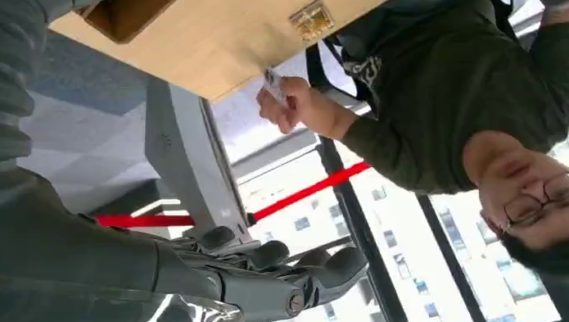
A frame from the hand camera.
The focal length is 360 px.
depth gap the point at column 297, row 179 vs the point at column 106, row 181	92 centimetres
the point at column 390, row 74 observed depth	85 centimetres
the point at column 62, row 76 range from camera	153 centimetres
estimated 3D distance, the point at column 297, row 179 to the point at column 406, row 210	113 centimetres
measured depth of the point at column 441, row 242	299 centimetres
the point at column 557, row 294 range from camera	261 centimetres
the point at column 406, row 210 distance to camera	317 centimetres
